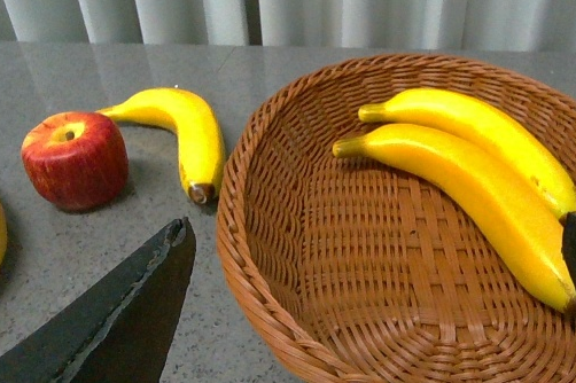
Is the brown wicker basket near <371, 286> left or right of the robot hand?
right
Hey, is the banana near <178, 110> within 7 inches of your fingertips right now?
no
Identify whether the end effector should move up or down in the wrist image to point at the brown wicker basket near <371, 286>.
down
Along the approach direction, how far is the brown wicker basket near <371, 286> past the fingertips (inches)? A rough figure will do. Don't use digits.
four inches
